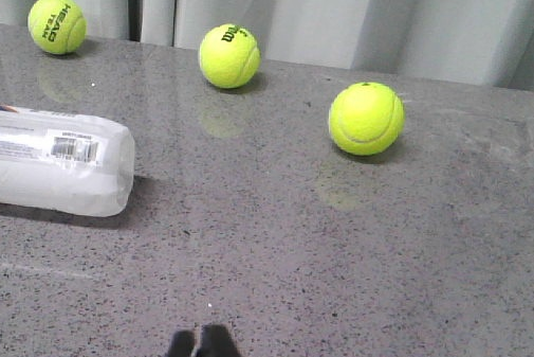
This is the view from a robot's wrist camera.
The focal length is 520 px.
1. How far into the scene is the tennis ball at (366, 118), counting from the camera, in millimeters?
467 mm.
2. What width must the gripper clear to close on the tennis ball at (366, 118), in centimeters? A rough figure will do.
7 cm.
